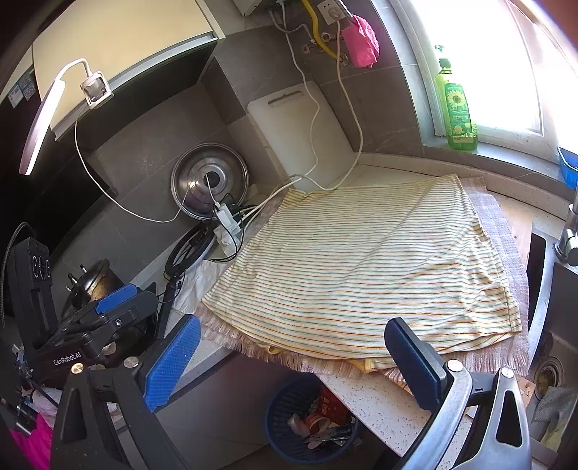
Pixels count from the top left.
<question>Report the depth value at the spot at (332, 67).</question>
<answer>Depth: 49.5 centimetres.</answer>
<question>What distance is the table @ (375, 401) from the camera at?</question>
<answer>The depth is 20.8 centimetres.</answer>
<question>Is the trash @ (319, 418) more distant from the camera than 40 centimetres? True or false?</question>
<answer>True</answer>
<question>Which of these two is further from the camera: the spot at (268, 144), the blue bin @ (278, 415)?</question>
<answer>I think the spot at (268, 144).</answer>
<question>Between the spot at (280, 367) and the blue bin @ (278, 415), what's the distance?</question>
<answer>Roughly 14.3 centimetres in a straight line.</answer>
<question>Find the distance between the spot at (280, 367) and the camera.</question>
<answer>It's about 52.2 centimetres away.</answer>
